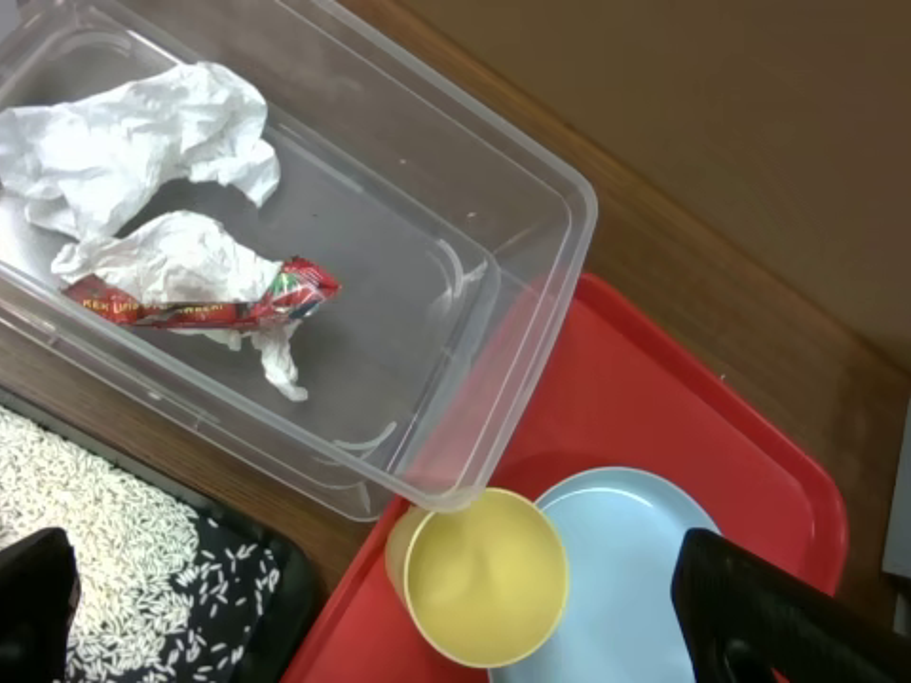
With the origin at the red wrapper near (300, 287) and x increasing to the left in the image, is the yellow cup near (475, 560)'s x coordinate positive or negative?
negative
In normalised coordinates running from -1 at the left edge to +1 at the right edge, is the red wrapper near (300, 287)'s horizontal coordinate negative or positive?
negative
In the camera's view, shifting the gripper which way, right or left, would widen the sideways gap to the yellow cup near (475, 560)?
left
